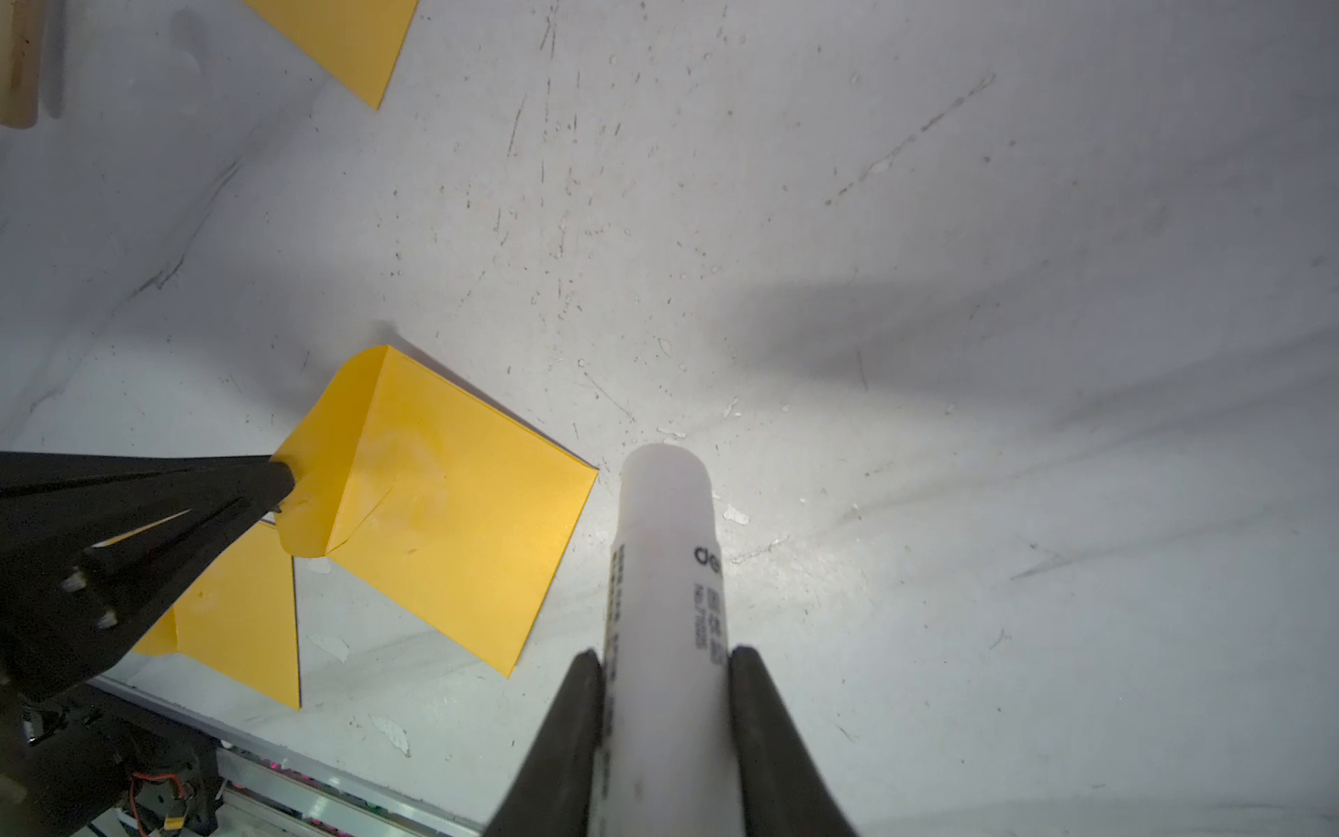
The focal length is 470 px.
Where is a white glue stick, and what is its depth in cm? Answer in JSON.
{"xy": [667, 765], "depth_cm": 6.8}
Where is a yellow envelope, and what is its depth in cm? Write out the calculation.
Position in the image: (434, 498)
Endpoints: (299, 426), (554, 572)
Span in pixels = sqrt((554 - 299)**2 + (572 - 426)**2) = 294 px
Actual span ~ 13.0 cm
Depth = focal length * actual span / span in pixels = 470 * 13.0 / 294 = 20.8 cm
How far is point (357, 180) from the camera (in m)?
0.210
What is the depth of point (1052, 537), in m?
0.153
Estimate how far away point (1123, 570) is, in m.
0.149
